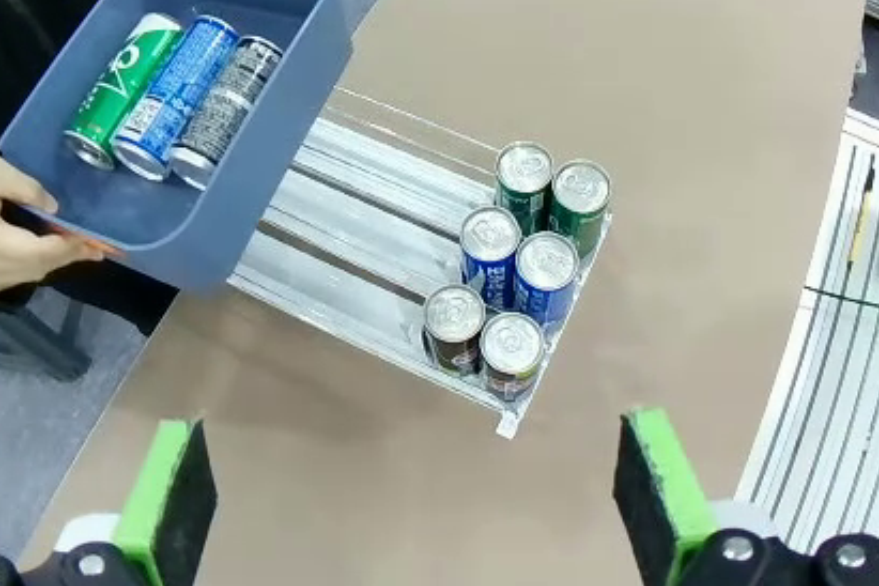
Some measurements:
To look directly at the blue bin at x=178, y=242, should a person sharing the camera's viewpoint turn right or left?
Answer: left
Trimming one side off the image so that the blue bin at x=178, y=242 stays in, which side goes, the left or right?
Answer: right
